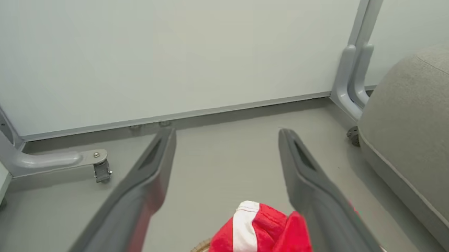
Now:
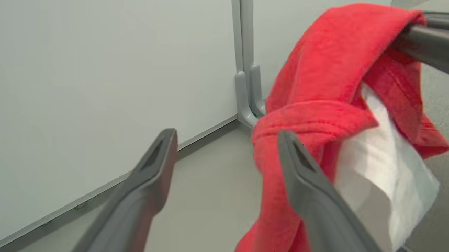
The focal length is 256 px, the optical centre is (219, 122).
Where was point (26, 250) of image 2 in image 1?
[113, 143]
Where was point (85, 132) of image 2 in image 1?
[192, 56]
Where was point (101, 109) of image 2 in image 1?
[212, 38]
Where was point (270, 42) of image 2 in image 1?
[395, 24]
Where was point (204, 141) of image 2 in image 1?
[287, 108]
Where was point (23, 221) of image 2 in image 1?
[119, 116]
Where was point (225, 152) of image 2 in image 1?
[306, 124]
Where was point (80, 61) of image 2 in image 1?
out of view
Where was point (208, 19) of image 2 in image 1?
out of view
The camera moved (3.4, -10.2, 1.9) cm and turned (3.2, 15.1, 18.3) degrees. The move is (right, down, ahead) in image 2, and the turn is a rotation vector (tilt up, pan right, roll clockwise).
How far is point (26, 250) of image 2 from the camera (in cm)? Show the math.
Same point in image 1: (113, 143)
Lens distortion: too large to triangulate
Depth by eye ≈ 63.3 cm
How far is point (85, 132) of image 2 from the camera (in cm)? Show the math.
Same point in image 1: (192, 56)
Lens distortion: small
With the camera's turn undone = (192, 56) rotated by (-3.2, -15.1, -18.3) degrees = (103, 90)
Parallax in y = 90 − 132 = -42 px
Pixels from centre = 90 − 122 = -32 px
Depth = (focal length × move down − pixels from centre × move ahead) ÷ parallax = (256 × (-10.2) − (-32) × 1.9) ÷ (-42) = (-2611.2 − (-60.8)) ÷ (-42) = -2550.4 ÷ (-42) = 60.7 cm
